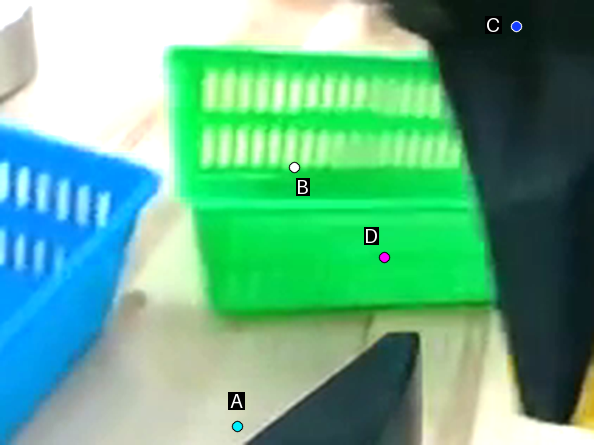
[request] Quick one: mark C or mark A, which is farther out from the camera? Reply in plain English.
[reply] Probably mark A.
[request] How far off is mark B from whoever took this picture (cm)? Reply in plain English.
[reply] It's about 40.8 cm away.
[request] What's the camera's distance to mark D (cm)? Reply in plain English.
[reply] It's 32.4 cm away.
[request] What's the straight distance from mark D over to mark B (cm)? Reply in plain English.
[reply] Around 9.7 cm.
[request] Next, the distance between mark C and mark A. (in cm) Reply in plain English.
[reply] It's about 18.8 cm.
